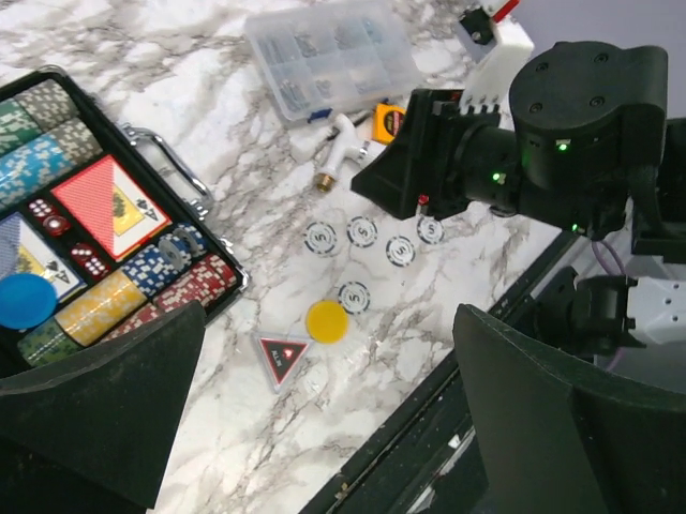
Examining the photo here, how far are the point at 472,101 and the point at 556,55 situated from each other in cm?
9.1

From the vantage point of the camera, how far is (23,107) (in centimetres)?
38.8

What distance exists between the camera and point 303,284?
0.493 metres

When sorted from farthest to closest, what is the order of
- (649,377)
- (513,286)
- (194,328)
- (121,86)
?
(649,377), (513,286), (121,86), (194,328)

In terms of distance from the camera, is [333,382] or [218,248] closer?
[218,248]

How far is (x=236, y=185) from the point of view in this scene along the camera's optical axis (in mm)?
490

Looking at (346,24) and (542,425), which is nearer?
(542,425)

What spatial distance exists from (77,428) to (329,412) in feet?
1.364

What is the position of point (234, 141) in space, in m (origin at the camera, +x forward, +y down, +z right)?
(0.500, -0.144, -0.133)

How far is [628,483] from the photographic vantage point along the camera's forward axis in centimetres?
6.1

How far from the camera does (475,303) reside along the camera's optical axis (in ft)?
1.860

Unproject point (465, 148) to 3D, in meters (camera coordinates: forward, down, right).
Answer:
(0.317, -0.086, 0.091)

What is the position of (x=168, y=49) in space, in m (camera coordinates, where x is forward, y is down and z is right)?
(0.496, -0.254, -0.211)

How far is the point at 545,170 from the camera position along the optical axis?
247 mm

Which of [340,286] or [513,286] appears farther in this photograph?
[513,286]

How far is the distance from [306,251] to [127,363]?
15.94 inches

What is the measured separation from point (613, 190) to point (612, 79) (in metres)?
0.073

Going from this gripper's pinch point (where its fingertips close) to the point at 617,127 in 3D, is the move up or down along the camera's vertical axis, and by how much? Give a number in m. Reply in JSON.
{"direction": "up", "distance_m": 0.088}

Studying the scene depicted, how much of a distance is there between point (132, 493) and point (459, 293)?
0.504m

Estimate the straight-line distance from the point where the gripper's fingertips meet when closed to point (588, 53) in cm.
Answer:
19.8

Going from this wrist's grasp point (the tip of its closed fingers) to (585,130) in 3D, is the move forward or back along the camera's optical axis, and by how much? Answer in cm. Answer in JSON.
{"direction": "forward", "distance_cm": 5.9}

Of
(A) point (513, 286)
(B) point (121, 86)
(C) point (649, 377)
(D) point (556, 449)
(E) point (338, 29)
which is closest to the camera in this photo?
(D) point (556, 449)

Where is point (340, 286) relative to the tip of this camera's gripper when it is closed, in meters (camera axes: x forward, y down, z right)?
(0.358, 0.011, 0.000)

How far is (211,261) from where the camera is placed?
41.9 centimetres

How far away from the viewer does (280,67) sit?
0.497 m

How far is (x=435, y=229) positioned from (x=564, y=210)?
0.291m

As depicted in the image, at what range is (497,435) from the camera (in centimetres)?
10.8
